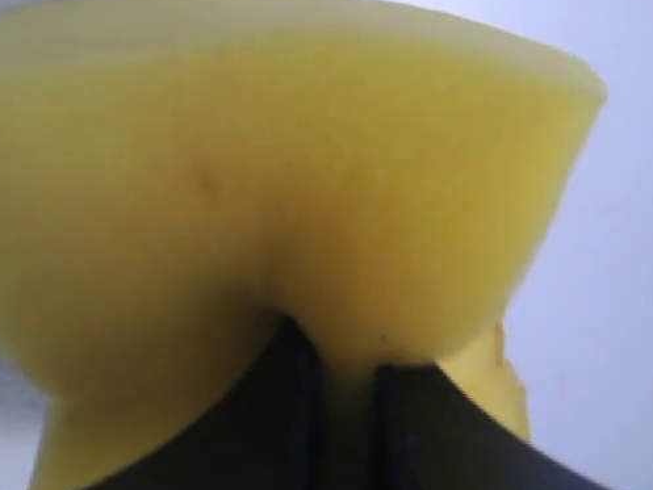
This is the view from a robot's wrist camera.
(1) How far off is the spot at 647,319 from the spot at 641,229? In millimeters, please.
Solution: 57
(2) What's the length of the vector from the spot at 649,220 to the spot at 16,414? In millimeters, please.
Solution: 262
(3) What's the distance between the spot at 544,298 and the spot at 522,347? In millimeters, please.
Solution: 25
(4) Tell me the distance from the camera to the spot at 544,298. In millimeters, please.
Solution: 283
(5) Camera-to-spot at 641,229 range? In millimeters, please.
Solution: 293
